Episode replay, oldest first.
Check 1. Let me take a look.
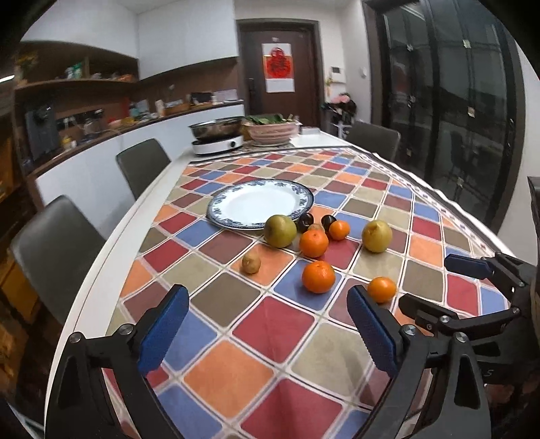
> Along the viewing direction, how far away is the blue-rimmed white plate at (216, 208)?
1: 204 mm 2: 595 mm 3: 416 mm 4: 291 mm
3
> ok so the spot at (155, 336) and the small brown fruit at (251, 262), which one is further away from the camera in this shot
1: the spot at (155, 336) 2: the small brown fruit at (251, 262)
2
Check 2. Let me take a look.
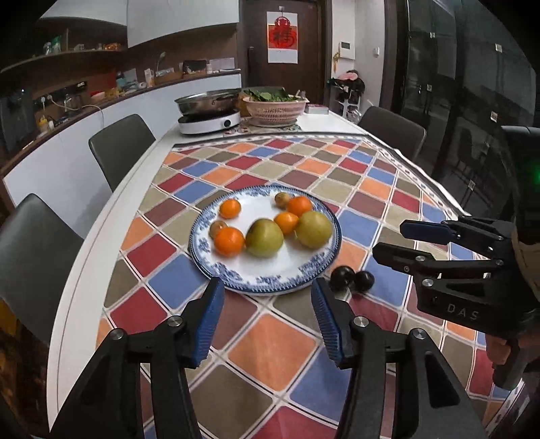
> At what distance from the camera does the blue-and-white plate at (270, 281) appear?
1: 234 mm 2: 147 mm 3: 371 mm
1
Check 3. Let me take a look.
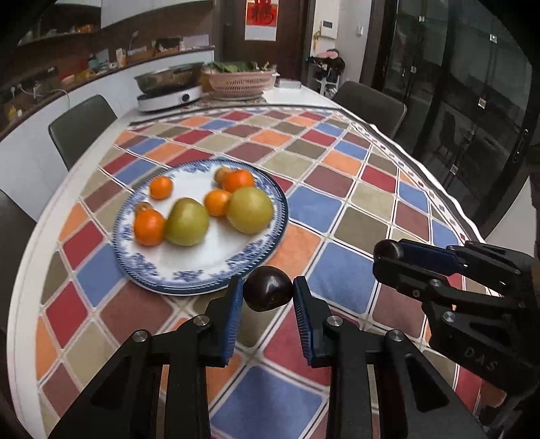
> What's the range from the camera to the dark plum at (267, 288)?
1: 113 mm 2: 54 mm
1
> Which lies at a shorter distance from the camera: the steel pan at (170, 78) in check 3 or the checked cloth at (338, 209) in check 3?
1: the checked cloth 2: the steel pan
1
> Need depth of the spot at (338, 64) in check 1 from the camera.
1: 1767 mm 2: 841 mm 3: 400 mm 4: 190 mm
1
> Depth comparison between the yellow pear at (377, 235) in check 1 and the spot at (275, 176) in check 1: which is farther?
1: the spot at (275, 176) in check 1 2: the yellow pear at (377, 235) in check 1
1
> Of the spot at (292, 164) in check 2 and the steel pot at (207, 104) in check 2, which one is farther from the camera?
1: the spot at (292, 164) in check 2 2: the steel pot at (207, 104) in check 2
2
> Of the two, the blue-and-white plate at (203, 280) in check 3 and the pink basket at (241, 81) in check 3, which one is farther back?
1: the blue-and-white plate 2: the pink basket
2
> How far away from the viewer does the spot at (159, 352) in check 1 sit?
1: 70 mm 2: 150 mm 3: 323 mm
1
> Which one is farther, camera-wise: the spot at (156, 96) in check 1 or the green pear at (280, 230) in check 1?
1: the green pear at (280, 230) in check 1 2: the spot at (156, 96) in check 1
2
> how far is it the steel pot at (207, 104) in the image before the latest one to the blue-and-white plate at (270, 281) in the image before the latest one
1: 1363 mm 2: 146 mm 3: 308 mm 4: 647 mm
4
